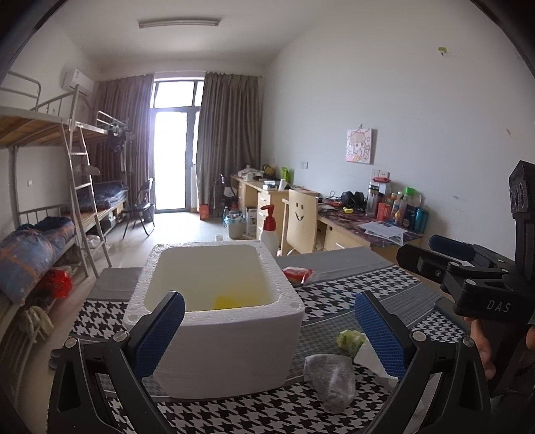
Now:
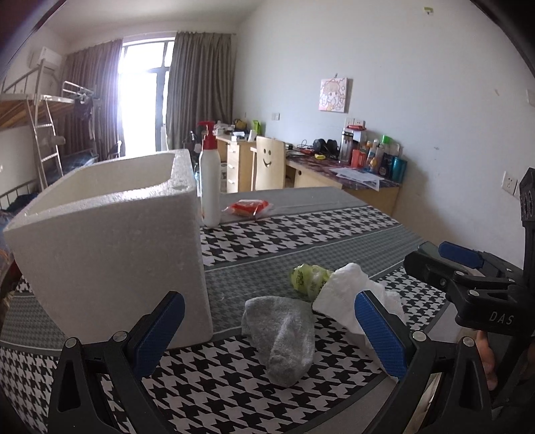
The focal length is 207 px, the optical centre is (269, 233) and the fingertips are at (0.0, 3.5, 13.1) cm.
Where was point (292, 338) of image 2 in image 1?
[341, 382]
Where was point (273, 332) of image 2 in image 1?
[327, 378]
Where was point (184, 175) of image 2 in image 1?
[288, 286]
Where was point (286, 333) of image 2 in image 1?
[337, 379]
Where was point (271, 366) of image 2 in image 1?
[330, 400]
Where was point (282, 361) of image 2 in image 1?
[336, 396]
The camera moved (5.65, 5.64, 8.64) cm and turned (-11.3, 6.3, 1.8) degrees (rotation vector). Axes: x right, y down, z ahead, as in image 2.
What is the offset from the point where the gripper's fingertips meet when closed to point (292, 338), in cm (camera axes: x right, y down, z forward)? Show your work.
In image 1: (341, 382)
Lens distortion: too large to triangulate
Depth by eye ≈ 17.4 cm
Right of the camera ≈ 2.2 cm
Down from the camera ≈ 9.9 cm
Offset = (right, down, depth) - fingertips = (2.2, 9.9, 17.4) - (0.0, 3.5, 13.1) = (2.2, 6.4, 4.3) cm
Between the fingers? no
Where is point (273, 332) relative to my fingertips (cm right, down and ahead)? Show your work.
In image 1: (327, 378)
Lens distortion: too large to triangulate
Depth by eye ≈ 19.0 cm
Right of the camera ≈ 0.4 cm
Down from the camera ≈ 9.9 cm
Offset = (right, down, depth) - fingertips = (0.4, 9.9, 19.0) - (0.0, 3.5, 13.1) = (0.4, 6.4, 5.9) cm
Between the fingers? no
